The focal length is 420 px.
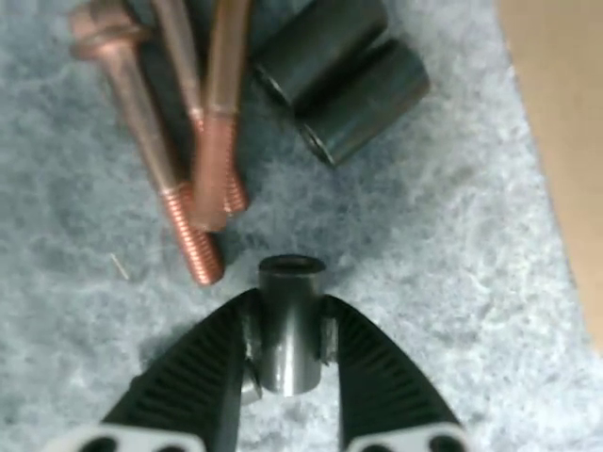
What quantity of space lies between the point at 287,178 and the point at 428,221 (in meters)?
0.05

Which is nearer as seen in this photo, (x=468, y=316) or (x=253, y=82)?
(x=253, y=82)

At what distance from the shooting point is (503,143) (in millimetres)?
132

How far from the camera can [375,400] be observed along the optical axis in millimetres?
87

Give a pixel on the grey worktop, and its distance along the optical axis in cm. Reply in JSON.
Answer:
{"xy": [452, 282], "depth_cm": 13.7}

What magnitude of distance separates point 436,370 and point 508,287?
3.6cm

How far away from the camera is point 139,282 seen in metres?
0.12

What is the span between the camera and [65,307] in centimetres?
12.1

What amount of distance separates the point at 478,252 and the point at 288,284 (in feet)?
0.22

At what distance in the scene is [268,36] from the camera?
0.12 metres

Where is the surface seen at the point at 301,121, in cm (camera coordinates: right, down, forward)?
(-0.3, -2.7, 11.1)

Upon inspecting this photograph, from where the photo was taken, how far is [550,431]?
6.03 inches

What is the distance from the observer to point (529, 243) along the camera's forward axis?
139mm

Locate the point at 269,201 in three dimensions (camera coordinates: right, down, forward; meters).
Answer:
(-0.013, -0.007, 0.125)

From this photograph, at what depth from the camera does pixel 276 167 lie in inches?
4.85

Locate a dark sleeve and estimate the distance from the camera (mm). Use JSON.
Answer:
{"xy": [289, 325], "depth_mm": 110}

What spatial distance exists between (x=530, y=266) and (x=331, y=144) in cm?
8.2

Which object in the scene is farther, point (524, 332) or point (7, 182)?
point (524, 332)
